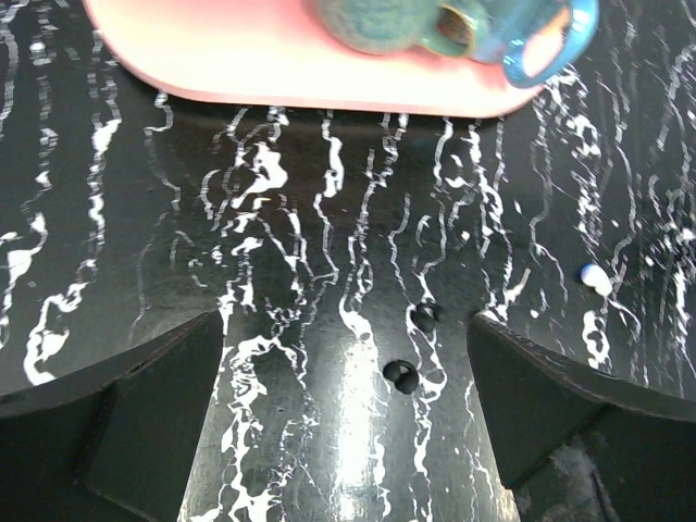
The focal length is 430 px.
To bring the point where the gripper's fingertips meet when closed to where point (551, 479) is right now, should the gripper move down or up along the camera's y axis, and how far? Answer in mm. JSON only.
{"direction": "down", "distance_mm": 25}

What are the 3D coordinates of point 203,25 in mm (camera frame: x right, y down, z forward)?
(-110, -181, 318)

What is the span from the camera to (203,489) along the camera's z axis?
0.966ft

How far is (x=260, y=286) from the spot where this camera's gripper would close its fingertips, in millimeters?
187

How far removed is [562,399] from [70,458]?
89mm

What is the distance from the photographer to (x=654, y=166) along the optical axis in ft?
1.367

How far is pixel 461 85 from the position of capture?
1.164ft

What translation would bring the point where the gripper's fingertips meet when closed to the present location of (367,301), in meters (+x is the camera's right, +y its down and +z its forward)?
(0.016, 0.010, 0.189)

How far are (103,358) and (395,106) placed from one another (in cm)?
29.3

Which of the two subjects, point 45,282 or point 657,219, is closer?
point 45,282

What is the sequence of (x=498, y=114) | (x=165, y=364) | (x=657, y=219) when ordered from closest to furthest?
(x=165, y=364), (x=498, y=114), (x=657, y=219)

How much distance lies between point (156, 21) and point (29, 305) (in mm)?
224

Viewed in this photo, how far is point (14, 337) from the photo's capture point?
286 millimetres

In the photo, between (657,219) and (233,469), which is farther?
(657,219)

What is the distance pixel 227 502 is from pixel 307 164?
0.260m

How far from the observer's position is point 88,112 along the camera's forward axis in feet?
1.049

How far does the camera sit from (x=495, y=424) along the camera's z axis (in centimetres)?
12.1

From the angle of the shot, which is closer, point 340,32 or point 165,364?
point 165,364

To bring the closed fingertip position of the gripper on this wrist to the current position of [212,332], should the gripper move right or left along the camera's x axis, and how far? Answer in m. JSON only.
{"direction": "left", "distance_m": 0.042}

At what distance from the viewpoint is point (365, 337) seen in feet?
1.094

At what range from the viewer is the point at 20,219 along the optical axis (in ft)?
0.980

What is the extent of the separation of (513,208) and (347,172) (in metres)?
0.153

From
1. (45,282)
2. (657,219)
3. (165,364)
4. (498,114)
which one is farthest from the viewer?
(657,219)

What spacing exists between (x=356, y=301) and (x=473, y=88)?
0.205 metres

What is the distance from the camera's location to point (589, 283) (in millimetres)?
374

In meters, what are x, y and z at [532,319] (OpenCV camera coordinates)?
(0.158, 0.047, 0.364)

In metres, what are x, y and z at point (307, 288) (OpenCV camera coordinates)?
(-0.033, 0.018, 0.331)
